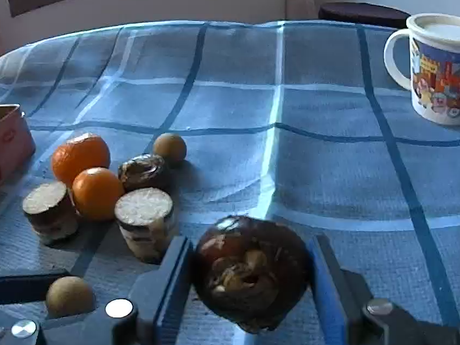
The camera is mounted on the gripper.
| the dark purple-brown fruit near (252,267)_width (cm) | 4.0 |
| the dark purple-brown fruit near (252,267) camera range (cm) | 10.0 |
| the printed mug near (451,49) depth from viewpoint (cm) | 24.0 |
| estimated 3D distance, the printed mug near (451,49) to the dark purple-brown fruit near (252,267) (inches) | 10.3 |
